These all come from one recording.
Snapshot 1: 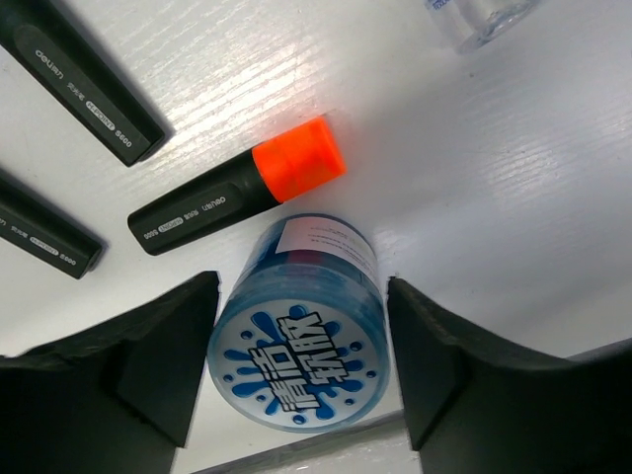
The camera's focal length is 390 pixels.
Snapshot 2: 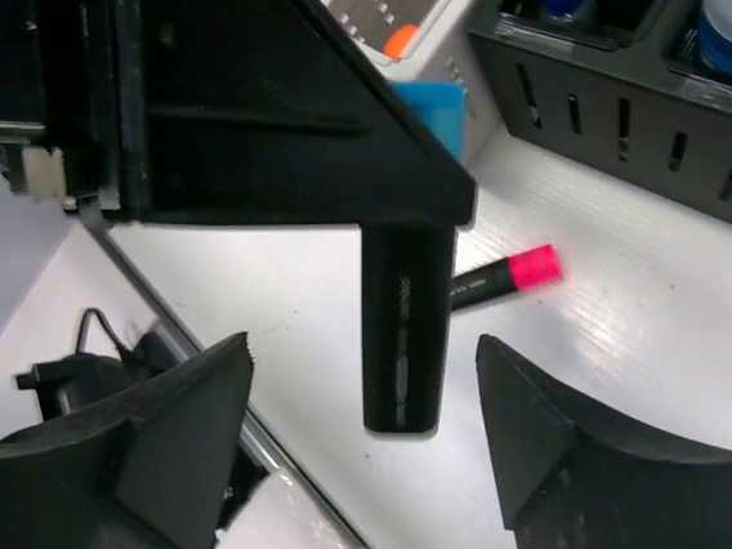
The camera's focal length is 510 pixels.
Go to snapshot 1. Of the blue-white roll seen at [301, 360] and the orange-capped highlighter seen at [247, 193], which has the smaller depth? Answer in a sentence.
Looking at the blue-white roll seen at [301, 360] and the orange-capped highlighter seen at [247, 193], the camera sits closer to the blue-white roll.
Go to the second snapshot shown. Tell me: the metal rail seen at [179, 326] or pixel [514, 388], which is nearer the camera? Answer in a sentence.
The metal rail seen at [179, 326] and pixel [514, 388] differ in depth, and the closer of them is pixel [514, 388].
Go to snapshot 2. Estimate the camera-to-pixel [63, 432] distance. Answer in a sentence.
The distance between the lens and pixel [63, 432] is 7.8 cm.
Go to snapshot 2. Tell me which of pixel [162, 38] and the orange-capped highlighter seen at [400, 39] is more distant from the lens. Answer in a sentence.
Of pixel [162, 38] and the orange-capped highlighter seen at [400, 39], the one with the larger depth is the orange-capped highlighter seen at [400, 39].
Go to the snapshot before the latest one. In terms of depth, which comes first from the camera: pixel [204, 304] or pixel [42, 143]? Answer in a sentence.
Comparing pixel [204, 304] and pixel [42, 143], the smaller distance from the camera belongs to pixel [204, 304].
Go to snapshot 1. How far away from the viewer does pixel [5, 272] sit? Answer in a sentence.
In camera coordinates, pixel [5, 272] has a depth of 21.2 cm.
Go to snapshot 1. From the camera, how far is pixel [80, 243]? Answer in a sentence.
Looking through the camera, pixel [80, 243] is about 19.2 cm away.
